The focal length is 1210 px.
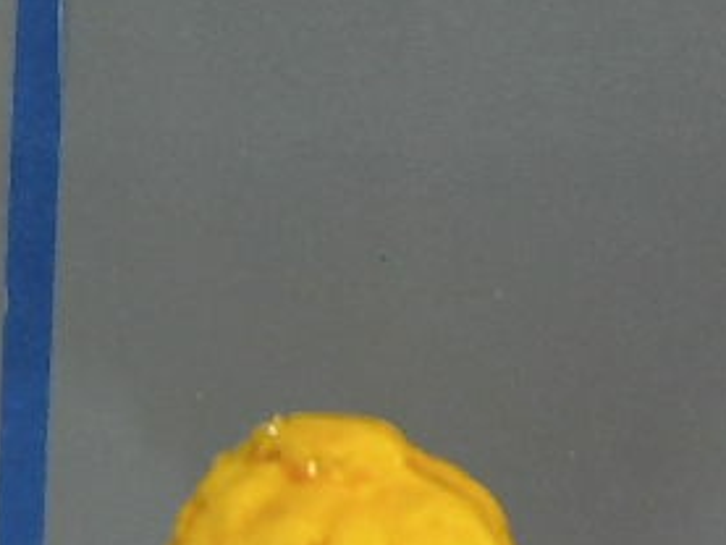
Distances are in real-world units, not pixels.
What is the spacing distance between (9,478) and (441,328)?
3.54 inches

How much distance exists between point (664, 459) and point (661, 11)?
84 mm

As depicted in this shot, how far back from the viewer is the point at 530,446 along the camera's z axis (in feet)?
0.78

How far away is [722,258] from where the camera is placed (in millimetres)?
233

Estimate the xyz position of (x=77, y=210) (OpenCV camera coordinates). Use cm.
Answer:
(-5.6, -1.2, 23.2)

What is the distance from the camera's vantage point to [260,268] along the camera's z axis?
0.23 meters

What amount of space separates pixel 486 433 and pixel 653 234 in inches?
1.93

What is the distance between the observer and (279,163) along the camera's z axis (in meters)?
0.23

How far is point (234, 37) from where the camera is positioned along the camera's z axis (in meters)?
0.23

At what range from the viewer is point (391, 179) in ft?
0.76

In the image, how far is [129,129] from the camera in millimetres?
230

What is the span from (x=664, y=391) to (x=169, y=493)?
9.6 cm

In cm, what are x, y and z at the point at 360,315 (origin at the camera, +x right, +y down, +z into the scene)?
(-0.1, 0.8, 23.5)

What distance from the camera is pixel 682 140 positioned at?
0.23m

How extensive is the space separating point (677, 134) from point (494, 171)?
0.03 meters

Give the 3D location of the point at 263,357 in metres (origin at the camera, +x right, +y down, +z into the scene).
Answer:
(-0.019, 0.016, 0.236)

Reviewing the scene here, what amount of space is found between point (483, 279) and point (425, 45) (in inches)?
1.79

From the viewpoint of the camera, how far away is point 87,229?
23.3cm
